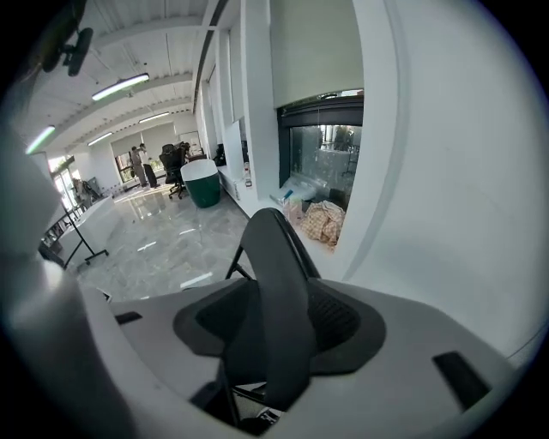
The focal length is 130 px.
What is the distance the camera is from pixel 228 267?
1059 millimetres

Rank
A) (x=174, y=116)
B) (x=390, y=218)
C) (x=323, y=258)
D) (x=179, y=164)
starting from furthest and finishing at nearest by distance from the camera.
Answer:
1. (x=174, y=116)
2. (x=179, y=164)
3. (x=323, y=258)
4. (x=390, y=218)

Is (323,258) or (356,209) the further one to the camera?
(323,258)

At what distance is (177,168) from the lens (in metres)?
2.51

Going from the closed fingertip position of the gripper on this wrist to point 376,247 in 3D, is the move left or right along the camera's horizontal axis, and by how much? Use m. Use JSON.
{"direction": "right", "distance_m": 0.381}

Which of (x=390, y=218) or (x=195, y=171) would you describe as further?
(x=195, y=171)

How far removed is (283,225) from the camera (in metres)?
0.22

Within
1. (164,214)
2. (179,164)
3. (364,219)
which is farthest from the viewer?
(179,164)

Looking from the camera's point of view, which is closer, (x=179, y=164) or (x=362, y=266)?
(x=362, y=266)

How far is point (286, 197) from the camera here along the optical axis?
988 millimetres

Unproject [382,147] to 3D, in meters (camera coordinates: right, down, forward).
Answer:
(0.290, -0.184, 0.264)

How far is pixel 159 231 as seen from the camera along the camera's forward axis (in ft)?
5.00

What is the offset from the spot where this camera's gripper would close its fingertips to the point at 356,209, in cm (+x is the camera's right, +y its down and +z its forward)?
(28.8, -7.6, 29.4)

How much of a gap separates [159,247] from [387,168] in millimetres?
2057

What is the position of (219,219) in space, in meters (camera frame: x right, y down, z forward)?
(-0.767, 0.038, 1.723)

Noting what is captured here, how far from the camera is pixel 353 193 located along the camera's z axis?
0.39m

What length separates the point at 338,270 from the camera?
21.93 inches

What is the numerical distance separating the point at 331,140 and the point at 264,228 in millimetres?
802

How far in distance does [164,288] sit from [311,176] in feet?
5.24

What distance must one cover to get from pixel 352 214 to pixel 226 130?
1.79 m

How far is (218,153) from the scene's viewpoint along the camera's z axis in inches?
111.75

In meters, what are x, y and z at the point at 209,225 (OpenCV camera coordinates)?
(-0.849, 0.127, 1.600)

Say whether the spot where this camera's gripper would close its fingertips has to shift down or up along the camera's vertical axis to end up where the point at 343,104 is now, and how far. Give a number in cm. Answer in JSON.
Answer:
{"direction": "up", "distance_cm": 61.5}

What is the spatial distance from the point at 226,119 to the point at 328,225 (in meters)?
1.76

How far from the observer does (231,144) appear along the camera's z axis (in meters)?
1.59

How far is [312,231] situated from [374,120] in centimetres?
53.9

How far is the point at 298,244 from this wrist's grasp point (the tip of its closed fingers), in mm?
89
